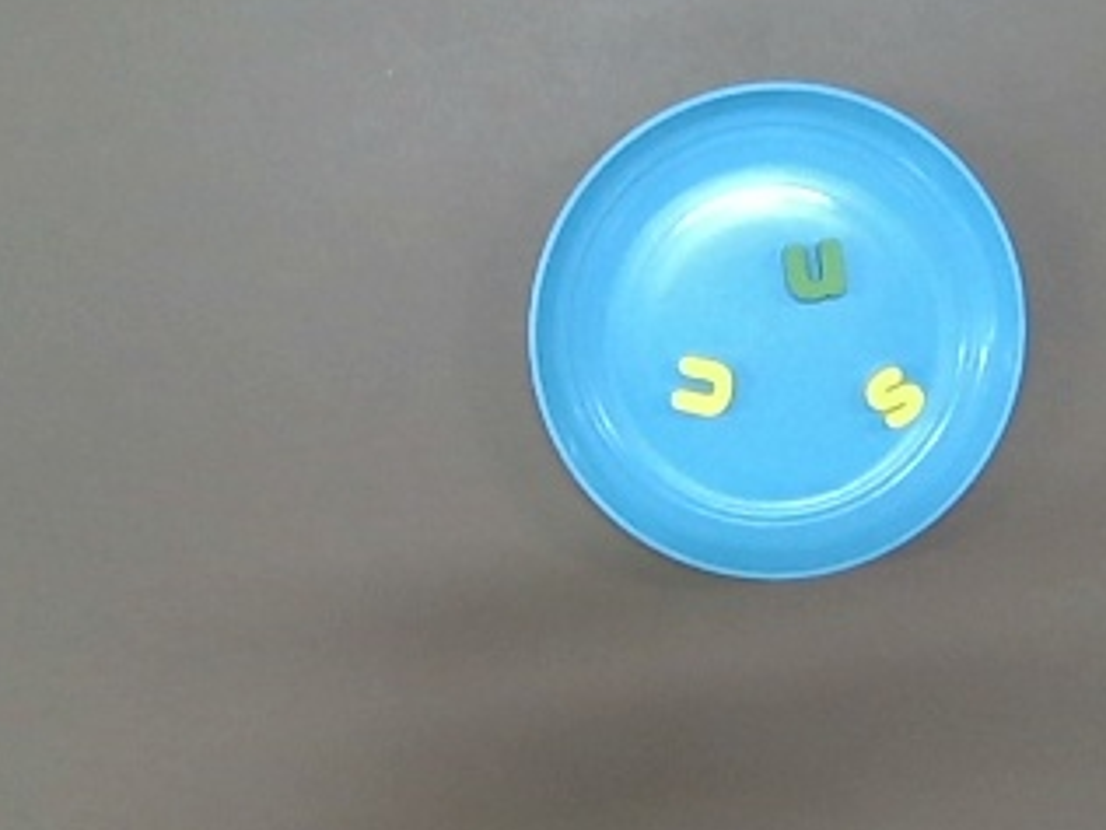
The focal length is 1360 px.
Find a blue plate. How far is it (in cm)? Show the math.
Pixel: (782, 302)
Edges: (530, 330), (1023, 330)
Size in pixels = 1023 - 530 = 493 px
Actual size ≈ 19.7 cm
Distance = focal length · actual size / size in pixels = 1360 · 19.7 / 493 = 54.3 cm
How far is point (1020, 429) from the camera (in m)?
0.569
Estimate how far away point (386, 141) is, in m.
0.555
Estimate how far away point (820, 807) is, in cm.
59.8
